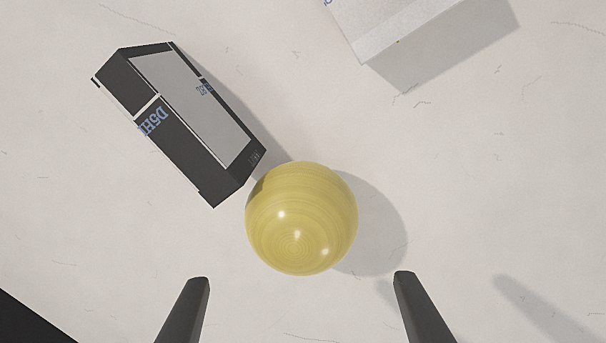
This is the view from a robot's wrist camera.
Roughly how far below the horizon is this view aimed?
67 degrees
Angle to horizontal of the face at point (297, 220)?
23 degrees
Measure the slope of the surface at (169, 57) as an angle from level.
90 degrees
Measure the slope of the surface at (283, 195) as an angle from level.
50 degrees
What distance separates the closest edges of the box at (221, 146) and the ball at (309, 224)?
0.6 cm
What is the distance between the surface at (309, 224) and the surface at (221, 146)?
5.2 cm
